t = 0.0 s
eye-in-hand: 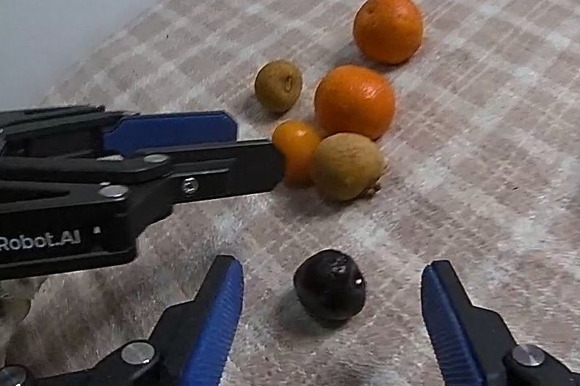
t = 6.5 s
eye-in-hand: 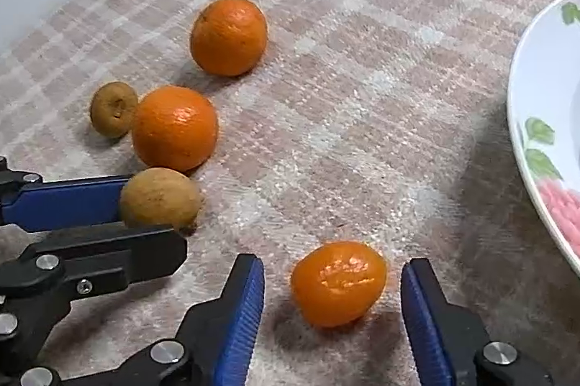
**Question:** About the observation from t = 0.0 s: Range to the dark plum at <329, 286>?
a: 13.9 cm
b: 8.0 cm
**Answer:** a

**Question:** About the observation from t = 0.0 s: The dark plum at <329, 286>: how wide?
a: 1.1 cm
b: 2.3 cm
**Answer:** b

